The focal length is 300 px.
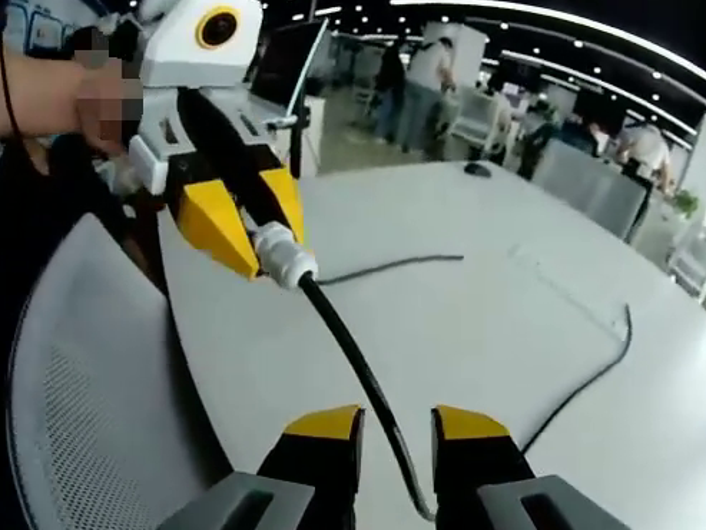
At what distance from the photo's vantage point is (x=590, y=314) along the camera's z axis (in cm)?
43.1

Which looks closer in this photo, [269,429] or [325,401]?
[269,429]

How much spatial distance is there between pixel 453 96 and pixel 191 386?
3.658 metres

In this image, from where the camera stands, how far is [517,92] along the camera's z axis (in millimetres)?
2862

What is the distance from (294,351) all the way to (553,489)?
0.312 meters

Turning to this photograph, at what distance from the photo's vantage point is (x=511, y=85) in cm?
283.2

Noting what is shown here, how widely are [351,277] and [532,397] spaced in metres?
0.300

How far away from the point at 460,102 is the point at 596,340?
3.020 m

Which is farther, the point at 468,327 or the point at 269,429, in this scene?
the point at 468,327

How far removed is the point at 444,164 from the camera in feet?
3.226

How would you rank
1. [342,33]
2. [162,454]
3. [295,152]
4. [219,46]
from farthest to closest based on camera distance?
[342,33] → [295,152] → [162,454] → [219,46]

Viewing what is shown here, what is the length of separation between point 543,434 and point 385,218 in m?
0.474

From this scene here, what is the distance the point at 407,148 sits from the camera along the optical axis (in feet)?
11.579

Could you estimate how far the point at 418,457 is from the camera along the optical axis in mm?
242

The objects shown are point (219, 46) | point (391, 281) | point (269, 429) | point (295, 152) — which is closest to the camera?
point (219, 46)

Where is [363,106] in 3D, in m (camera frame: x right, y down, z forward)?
(0.109, -2.506, 4.345)

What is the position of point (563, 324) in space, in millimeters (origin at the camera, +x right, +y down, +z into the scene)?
(344, 101, 406)

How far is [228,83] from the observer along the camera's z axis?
168 millimetres

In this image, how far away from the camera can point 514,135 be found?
9.924ft

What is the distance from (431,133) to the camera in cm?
333.8

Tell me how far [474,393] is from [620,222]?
100.0 cm

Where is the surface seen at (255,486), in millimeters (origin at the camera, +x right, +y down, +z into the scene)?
(-23, 49, 52)
